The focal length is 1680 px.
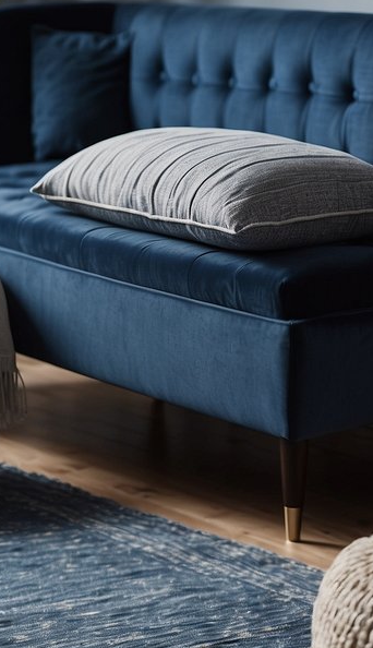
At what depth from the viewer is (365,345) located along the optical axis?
2.95m

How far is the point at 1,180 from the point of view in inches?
156

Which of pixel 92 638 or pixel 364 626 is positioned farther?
pixel 92 638

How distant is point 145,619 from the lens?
2572 millimetres

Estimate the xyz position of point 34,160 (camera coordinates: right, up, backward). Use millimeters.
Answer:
(-391, 419, -4306)

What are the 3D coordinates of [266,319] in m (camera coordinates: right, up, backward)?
(0.14, 0.01, -2.90)

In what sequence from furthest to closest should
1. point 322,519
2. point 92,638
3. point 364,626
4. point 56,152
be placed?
point 56,152 > point 322,519 > point 92,638 > point 364,626

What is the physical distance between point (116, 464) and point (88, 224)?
496 mm

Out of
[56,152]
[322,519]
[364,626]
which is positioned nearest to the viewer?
[364,626]

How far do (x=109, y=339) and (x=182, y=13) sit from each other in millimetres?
1117

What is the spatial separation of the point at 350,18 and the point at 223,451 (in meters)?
0.97

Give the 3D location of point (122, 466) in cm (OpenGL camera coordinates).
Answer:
(-13, -29, -346)

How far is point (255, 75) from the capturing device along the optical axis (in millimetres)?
3800

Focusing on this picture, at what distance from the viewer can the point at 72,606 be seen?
2629 millimetres

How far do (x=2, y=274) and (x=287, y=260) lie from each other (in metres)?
0.85

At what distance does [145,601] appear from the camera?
2.65 meters

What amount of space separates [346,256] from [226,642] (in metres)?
0.79

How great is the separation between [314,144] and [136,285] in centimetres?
52

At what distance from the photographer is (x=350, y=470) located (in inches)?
136

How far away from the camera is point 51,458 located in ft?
11.5

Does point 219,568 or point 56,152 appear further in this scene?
point 56,152

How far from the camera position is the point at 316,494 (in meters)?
3.27
